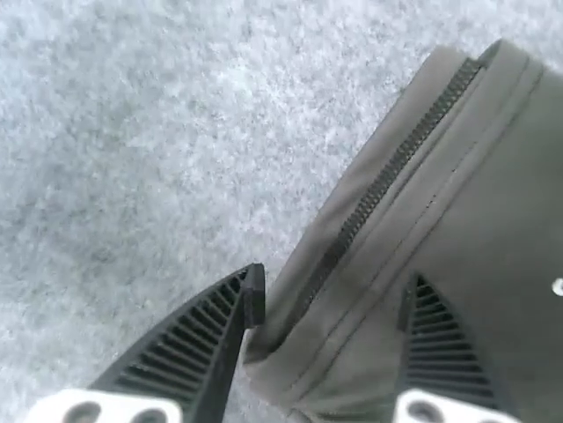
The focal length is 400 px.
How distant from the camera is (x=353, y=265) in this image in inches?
5.38

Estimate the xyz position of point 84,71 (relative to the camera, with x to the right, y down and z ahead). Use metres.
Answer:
(-0.093, -0.063, 0.181)

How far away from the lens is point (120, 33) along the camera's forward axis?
0.18 metres

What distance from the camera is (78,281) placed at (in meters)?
0.18

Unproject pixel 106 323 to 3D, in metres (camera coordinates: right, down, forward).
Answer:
(-0.081, 0.049, 0.175)

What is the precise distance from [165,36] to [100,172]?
67 millimetres

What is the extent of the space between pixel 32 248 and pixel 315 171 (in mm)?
133

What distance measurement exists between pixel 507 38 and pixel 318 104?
0.253ft

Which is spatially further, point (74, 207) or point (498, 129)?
point (74, 207)

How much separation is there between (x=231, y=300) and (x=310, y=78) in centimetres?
9.9

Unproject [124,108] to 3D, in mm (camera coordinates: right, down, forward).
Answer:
(-73, -46, 177)

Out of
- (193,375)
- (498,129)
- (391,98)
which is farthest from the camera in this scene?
(391,98)

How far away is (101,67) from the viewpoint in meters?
0.18

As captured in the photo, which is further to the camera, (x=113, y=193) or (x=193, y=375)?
(x=113, y=193)

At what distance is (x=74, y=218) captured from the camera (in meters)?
0.18

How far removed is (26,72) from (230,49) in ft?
0.32

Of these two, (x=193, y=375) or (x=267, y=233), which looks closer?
(x=193, y=375)

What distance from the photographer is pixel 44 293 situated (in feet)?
0.59

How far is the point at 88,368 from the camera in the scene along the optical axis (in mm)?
175

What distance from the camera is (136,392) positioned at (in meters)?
0.08

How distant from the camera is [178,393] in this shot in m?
0.08

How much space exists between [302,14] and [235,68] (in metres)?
0.04

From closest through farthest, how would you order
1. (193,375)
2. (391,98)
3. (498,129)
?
(193,375) → (498,129) → (391,98)
